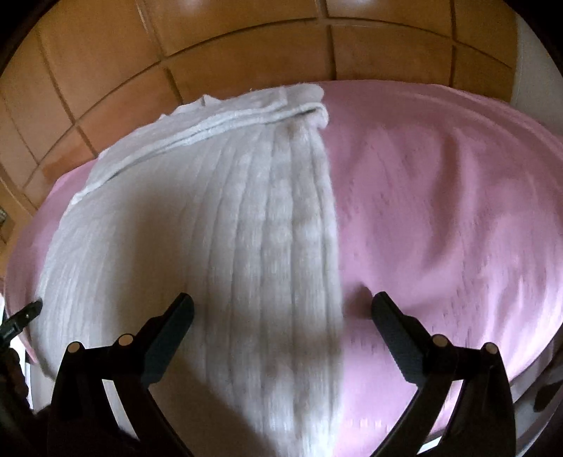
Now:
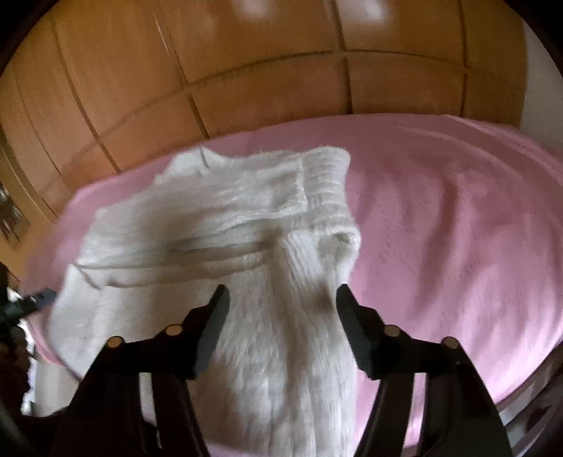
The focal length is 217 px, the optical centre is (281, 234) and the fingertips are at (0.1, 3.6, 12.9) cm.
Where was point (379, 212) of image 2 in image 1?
[374, 154]
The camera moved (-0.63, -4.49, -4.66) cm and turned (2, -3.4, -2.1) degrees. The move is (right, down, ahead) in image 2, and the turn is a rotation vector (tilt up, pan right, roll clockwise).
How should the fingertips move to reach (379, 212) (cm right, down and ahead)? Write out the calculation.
Match in image 1: (374, 154)
Lens distortion: too large to triangulate
Depth ~ 23.4 cm
Right of the camera ~ 11.4 cm
Down from the camera ~ -2.6 cm
From the fingertips = (right, down, depth) - fingertips = (11.4, -2.6, 23.4) - (0.1, 3.6, 12.9) = (11.3, -6.2, 10.5) cm
Is that point where the fingertips would close? no
